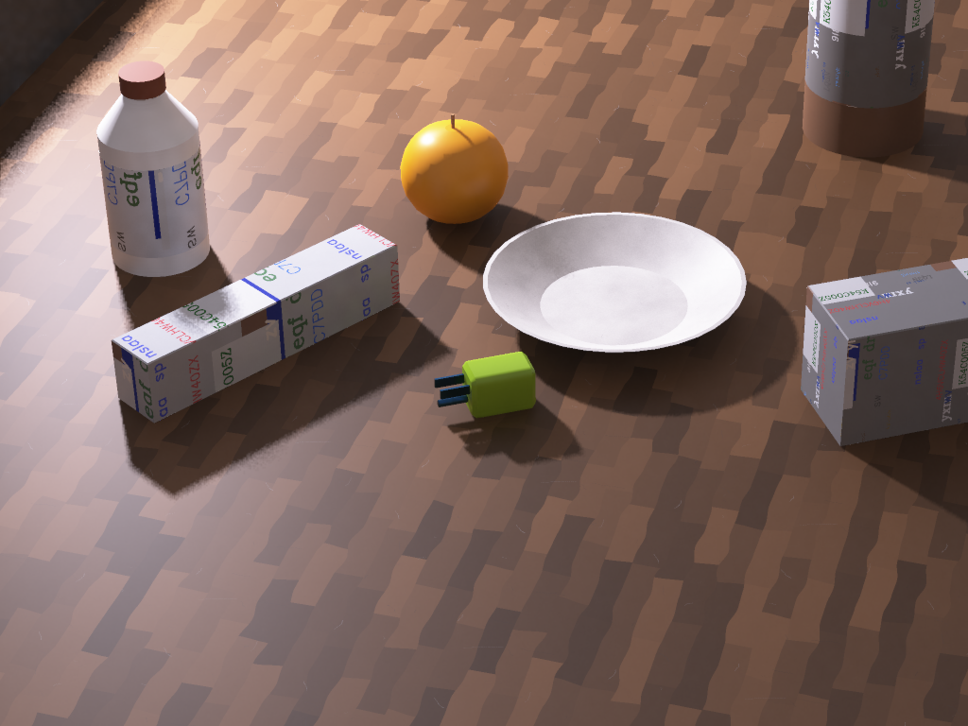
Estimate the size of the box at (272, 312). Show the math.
Physical span: about 20.6 cm
Opposite edges: (117, 389), (397, 251)
Span in the image = sqrt((397 - 117)^2 + (389 - 251)^2) = 312 px
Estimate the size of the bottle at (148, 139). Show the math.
Physical span: about 14.6 cm
Opposite edges: (140, 62), (163, 276)
Span in the image = sqrt((163 - 140)^2 + (276 - 62)^2) = 215 px
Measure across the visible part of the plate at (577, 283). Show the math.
Physical span: about 17.0 cm
Opposite edges: (483, 283), (746, 283)
Span in the image = 746 - 483 = 263 px
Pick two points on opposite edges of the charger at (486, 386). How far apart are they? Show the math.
Physical span: about 6.0 cm
Opposite edges: (439, 395), (535, 378)
Span in the image = sqrt((535 - 439)^2 + (395 - 378)^2) = 97 px
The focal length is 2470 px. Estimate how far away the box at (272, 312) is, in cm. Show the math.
Distance from the camera = focal length * physical span / span in the image = 2470 * 20.6 / 312 = 163.1 cm
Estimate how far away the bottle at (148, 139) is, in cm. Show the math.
Distance from the camera = focal length * physical span / span in the image = 2470 * 14.6 / 215 = 167.7 cm
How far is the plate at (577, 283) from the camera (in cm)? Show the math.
Distance from the camera = focal length * physical span / span in the image = 2470 * 17.0 / 263 = 159.7 cm
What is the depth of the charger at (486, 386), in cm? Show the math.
Distance from the camera = focal length * physical span / span in the image = 2470 * 6.0 / 97 = 152.8 cm
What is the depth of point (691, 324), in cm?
158.6
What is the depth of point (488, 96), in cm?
186.9
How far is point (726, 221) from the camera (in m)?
1.709
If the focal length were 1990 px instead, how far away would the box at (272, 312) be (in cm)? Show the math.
Distance from the camera = focal length * physical span / span in the image = 1990 * 20.6 / 312 = 131.4 cm
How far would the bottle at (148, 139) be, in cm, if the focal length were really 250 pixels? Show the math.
Distance from the camera = focal length * physical span / span in the image = 250 * 14.6 / 215 = 17.0 cm
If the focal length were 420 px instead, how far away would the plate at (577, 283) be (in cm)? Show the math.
Distance from the camera = focal length * physical span / span in the image = 420 * 17.0 / 263 = 27.1 cm
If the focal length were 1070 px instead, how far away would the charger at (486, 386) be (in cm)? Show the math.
Distance from the camera = focal length * physical span / span in the image = 1070 * 6.0 / 97 = 66.2 cm
